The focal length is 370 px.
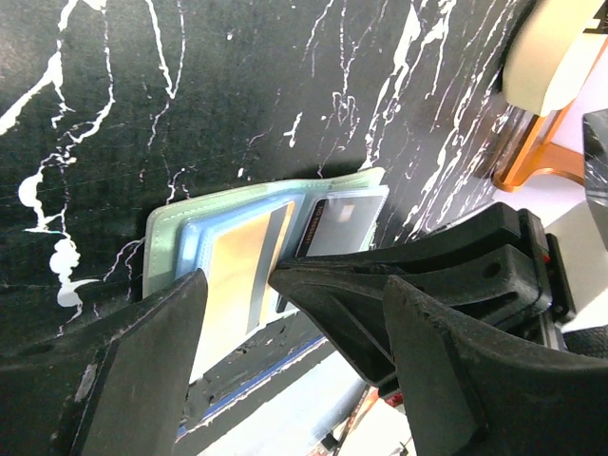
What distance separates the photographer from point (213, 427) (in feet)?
0.92

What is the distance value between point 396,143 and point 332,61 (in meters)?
0.10

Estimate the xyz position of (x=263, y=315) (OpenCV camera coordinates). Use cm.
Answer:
(-2.0, 5.2, 22.8)

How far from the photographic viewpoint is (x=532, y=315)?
5.23 inches

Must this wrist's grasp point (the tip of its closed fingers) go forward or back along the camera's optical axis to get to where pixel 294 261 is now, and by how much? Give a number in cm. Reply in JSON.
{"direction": "forward", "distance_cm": 5.3}

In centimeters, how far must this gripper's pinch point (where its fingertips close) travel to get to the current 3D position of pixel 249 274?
4.1

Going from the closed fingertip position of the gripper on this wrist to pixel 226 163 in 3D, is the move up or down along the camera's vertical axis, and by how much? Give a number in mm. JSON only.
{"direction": "up", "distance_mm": 45}

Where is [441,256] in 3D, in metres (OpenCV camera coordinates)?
(0.066, 0.012, 0.170)

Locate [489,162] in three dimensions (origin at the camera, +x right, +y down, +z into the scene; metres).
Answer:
(0.258, -0.091, 0.495)

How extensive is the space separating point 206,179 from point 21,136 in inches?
2.43

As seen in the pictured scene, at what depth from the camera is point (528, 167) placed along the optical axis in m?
0.57

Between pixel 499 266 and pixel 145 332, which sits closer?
pixel 145 332

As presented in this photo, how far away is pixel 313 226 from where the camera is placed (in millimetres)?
203

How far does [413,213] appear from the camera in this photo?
362 mm

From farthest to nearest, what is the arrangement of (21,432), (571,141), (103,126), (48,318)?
(571,141) > (48,318) > (103,126) > (21,432)

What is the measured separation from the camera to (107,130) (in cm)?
10.4

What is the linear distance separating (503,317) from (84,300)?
0.15 meters

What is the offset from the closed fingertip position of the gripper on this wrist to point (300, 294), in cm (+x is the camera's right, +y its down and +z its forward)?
(0.4, 1.4, 4.7)

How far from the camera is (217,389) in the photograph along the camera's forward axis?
0.25 metres

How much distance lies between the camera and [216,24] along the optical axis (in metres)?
0.11

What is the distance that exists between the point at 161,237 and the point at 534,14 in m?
0.34

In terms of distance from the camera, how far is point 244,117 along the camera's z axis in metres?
0.14

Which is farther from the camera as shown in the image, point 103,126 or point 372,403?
point 372,403

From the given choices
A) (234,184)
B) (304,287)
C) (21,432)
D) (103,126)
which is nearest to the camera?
(21,432)

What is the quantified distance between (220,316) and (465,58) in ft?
0.78

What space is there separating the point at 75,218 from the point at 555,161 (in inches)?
26.92

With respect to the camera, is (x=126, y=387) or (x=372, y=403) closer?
(x=126, y=387)
